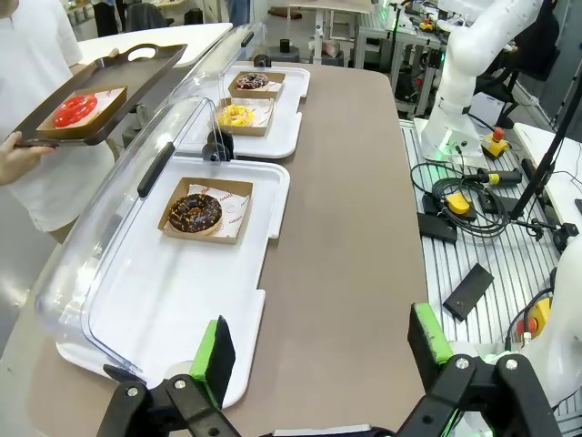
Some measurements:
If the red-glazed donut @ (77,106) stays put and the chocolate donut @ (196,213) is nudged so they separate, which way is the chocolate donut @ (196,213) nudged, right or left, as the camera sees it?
Right.
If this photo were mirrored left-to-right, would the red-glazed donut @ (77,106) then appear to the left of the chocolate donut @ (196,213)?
No.
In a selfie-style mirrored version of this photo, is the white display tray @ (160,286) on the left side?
No.
